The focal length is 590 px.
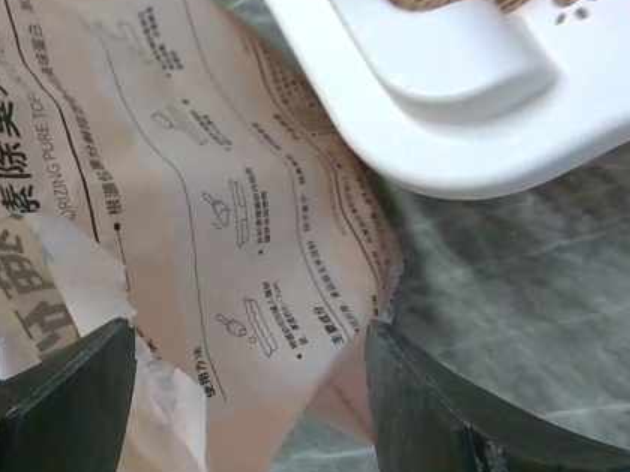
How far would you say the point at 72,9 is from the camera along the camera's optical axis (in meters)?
0.220

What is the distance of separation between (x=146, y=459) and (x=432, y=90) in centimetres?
13.2

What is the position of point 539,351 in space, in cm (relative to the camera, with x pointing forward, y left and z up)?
(27.6, -10.3, -5.3)

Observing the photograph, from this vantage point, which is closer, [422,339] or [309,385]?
[309,385]

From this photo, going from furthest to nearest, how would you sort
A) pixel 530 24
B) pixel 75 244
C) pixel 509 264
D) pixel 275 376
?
pixel 509 264, pixel 275 376, pixel 530 24, pixel 75 244

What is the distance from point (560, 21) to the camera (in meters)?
0.181

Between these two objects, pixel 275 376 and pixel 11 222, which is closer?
pixel 11 222

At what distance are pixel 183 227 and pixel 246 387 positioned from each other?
2.39 inches

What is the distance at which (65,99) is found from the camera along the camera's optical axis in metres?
0.187

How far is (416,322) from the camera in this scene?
11.95 inches

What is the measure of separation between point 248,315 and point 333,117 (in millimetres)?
77

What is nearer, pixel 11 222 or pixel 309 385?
pixel 11 222

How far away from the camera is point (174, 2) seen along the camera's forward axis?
251mm

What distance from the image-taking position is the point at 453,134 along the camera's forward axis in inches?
7.41

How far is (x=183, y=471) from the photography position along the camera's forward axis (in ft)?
0.500

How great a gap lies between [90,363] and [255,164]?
0.128 metres

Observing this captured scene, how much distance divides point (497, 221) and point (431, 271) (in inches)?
1.58

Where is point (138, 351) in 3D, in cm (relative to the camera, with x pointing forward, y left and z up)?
(15.9, 4.9, -3.2)

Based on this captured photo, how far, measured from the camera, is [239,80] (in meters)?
0.258

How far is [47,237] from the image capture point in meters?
0.157

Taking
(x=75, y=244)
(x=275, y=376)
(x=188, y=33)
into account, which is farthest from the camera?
(x=188, y=33)

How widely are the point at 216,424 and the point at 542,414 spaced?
156mm

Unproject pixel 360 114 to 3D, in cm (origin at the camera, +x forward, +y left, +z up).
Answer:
(20.4, -1.5, 4.1)
